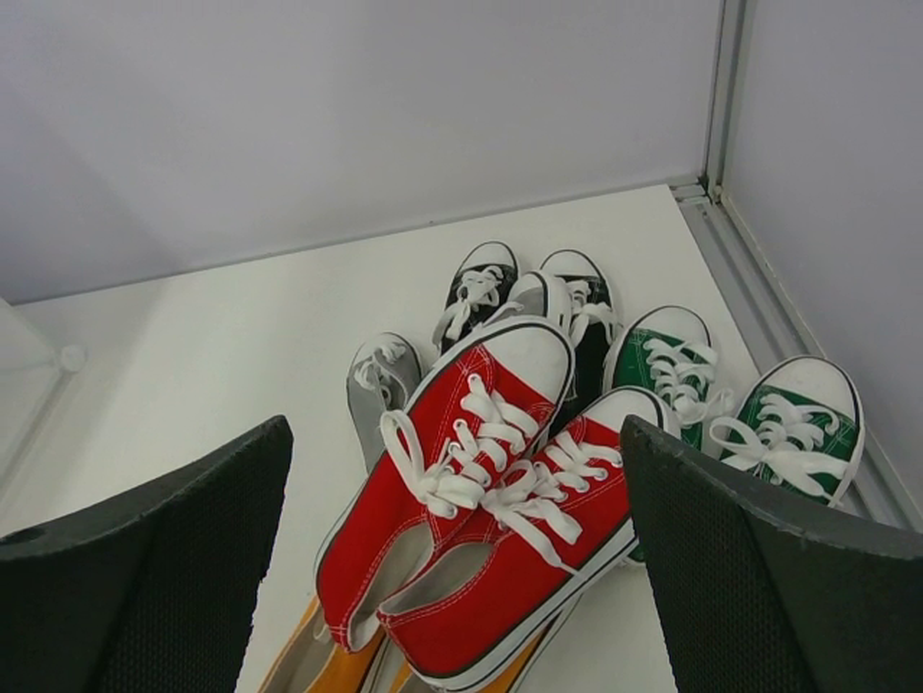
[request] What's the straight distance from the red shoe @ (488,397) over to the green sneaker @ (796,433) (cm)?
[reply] 23.7 cm.
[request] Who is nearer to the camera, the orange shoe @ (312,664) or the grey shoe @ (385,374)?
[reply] The orange shoe.
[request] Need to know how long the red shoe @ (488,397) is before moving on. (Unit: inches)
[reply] 9.3 in.
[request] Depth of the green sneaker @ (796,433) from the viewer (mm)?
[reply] 417 mm.
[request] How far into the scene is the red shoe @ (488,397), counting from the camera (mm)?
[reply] 381 mm.
